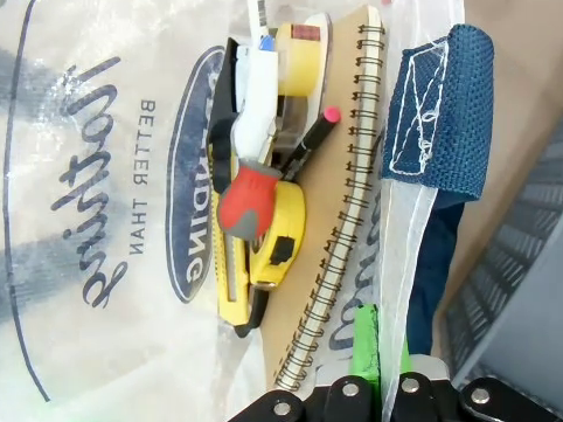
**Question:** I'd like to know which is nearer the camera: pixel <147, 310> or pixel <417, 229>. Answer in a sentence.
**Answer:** Of pixel <147, 310> and pixel <417, 229>, the one in front from the camera's view is pixel <417, 229>.

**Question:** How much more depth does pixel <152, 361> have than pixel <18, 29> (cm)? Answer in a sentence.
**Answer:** The front-to-back separation from pixel <18, 29> back to pixel <152, 361> is 9.5 cm.

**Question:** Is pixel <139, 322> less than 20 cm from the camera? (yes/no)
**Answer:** No.

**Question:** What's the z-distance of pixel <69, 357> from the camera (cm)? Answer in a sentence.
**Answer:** The estimated depth of pixel <69, 357> from the camera is 21.5 cm.

